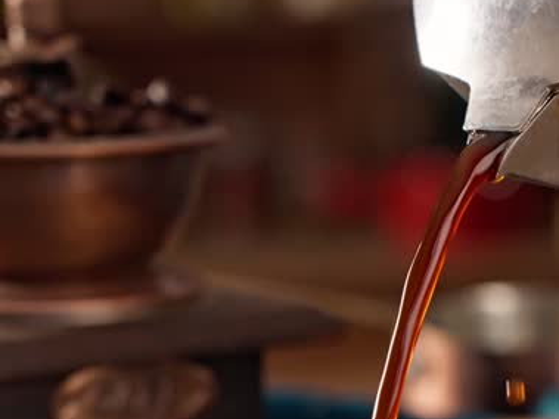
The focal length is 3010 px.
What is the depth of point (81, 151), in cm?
93.0
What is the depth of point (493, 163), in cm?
76.9
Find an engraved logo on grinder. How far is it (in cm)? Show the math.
Pixel: (132, 400)
Edges: (52, 410), (217, 388)
Apparent size = √((217 − 52)² + (410 − 388)²) = 166 px
Actual size ≈ 5.3 cm
Distance = focal length × actual size / apparent size = 3010 × 5.3 / 166 = 96.1 cm
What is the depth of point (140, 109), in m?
0.96
